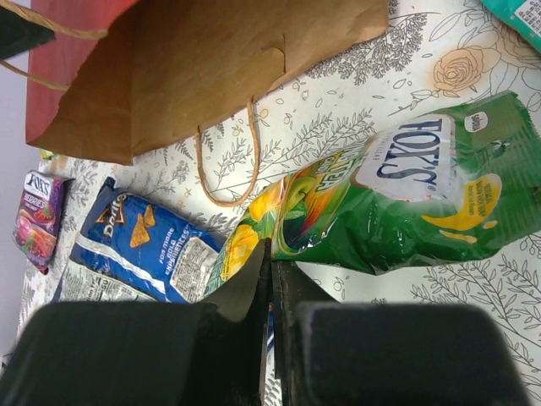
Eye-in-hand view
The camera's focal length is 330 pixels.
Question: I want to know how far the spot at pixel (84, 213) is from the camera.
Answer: 0.472 m

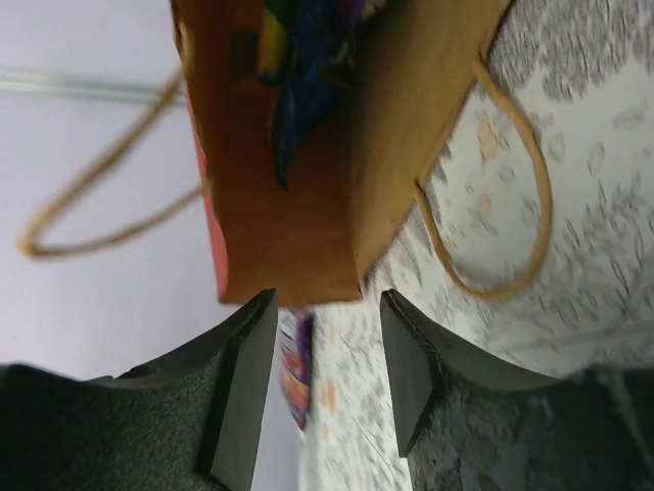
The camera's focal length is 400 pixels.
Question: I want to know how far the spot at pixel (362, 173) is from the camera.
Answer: 0.316 m

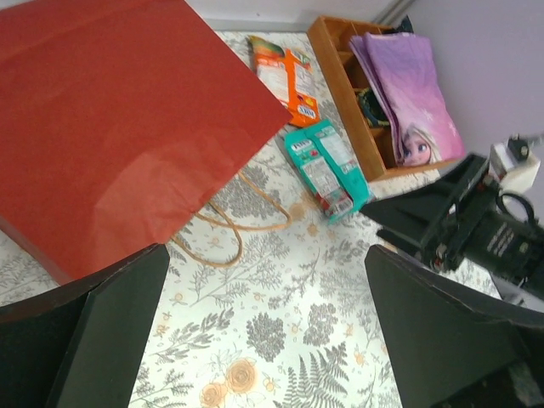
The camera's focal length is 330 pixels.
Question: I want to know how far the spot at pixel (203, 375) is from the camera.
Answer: 0.394 m

